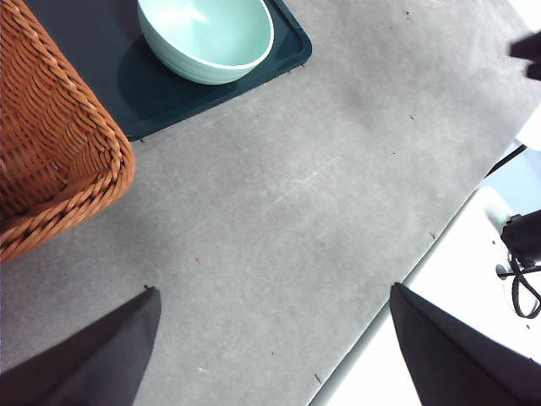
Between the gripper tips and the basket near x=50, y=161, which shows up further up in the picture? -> the basket near x=50, y=161
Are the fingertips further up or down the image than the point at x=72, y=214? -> down
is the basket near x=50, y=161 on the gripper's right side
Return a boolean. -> false
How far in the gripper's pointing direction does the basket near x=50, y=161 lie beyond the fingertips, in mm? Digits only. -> 164
